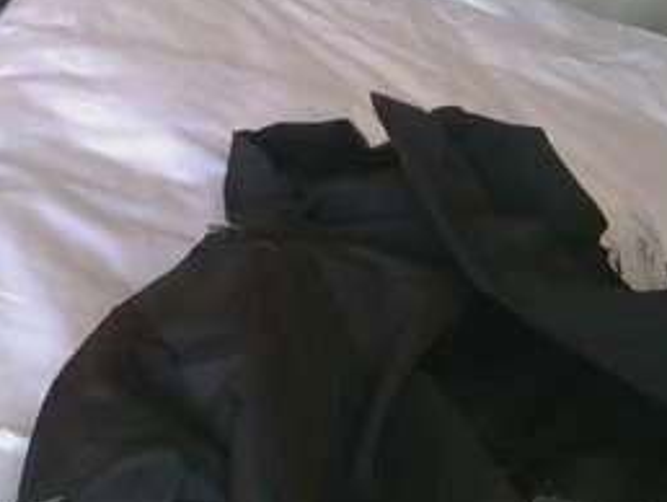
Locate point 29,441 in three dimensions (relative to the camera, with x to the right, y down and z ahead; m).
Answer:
(-0.112, 0.070, 0.366)

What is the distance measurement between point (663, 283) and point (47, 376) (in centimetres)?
42.3

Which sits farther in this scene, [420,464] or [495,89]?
[495,89]

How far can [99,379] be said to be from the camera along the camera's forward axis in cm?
38.6

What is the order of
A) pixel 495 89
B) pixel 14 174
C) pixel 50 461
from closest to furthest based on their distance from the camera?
1. pixel 50 461
2. pixel 14 174
3. pixel 495 89

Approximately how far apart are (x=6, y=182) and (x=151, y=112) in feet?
0.575

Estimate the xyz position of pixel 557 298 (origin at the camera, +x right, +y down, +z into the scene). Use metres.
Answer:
(0.109, 0.024, 0.511)

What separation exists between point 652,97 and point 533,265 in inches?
32.76

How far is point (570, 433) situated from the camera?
516 mm

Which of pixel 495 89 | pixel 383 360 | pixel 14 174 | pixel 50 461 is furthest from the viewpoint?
pixel 495 89

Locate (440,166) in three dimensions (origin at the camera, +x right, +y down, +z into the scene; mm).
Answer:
(58, -45, 566)

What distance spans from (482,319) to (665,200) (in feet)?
1.469

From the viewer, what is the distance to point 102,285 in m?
0.502

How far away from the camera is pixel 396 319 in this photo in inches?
18.94

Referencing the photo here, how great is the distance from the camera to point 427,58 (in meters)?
1.109

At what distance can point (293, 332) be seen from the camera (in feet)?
1.400

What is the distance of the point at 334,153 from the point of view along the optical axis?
676mm

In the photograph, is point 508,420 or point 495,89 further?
point 495,89

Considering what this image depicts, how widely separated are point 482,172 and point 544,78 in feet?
2.051

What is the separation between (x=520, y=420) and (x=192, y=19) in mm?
588

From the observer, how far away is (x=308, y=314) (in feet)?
1.474

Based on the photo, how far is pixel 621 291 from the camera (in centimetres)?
51.2
